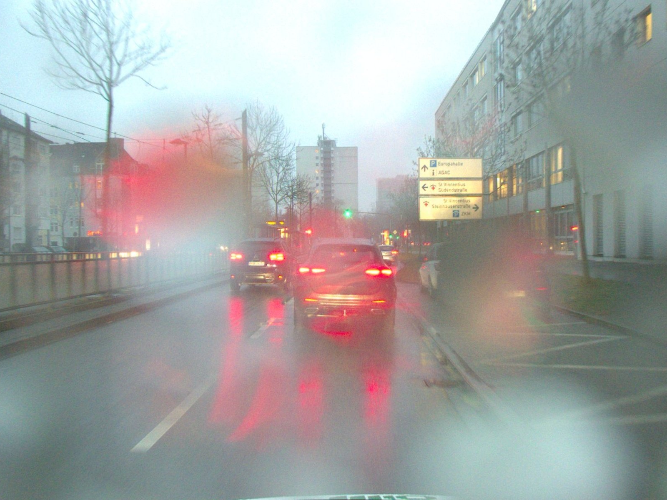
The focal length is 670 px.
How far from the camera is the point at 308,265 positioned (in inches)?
449

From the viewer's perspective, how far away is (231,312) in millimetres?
20284

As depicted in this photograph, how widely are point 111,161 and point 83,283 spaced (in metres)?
4.11

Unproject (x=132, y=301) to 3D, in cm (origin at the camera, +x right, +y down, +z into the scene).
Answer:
(-470, 114, 1585)

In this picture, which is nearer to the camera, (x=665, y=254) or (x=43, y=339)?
(x=43, y=339)

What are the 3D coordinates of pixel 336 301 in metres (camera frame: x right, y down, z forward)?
(0.04, 0.82, 11.26)

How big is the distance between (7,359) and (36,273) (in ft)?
10.1

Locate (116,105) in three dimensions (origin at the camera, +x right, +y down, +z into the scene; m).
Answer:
(-5.27, -3.36, 16.47)

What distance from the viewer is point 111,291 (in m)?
15.3

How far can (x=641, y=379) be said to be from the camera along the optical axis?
7352 mm

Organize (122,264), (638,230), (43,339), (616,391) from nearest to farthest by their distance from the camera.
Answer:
(616,391) → (43,339) → (122,264) → (638,230)

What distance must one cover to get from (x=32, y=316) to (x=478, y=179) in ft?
67.7

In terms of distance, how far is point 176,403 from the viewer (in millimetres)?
6553

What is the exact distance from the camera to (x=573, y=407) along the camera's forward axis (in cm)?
628

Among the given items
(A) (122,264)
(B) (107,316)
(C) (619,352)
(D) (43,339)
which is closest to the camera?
(C) (619,352)

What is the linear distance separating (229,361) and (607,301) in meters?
8.51

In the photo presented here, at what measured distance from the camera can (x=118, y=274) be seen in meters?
15.9

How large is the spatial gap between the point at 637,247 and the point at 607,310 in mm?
18065

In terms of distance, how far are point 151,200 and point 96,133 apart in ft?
132

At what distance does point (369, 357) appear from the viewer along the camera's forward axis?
11220mm

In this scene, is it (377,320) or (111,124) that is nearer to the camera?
(377,320)

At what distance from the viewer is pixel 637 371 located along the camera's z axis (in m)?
7.67

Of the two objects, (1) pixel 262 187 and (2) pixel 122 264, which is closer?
(2) pixel 122 264
